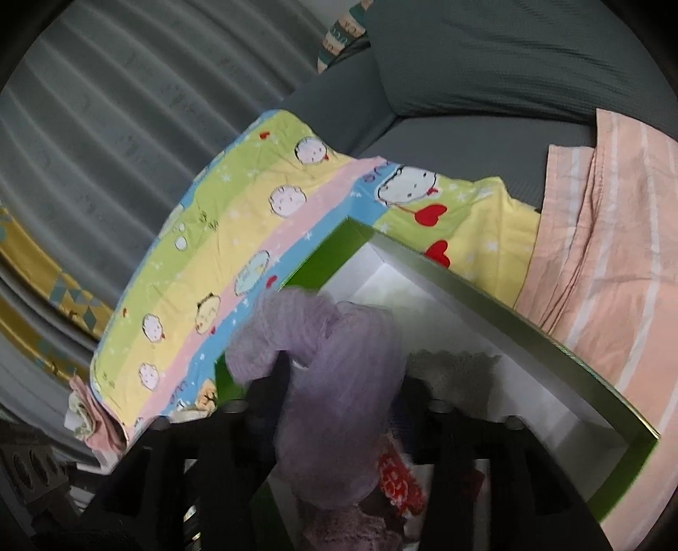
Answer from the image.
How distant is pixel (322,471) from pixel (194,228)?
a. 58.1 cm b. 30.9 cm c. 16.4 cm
a.
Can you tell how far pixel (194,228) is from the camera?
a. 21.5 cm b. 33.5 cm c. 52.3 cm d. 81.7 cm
c.
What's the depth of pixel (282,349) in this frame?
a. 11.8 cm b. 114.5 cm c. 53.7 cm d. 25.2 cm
a.
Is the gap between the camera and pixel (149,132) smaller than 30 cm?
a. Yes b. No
b.
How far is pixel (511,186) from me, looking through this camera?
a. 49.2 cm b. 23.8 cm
b.
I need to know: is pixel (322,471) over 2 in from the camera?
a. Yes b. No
a.
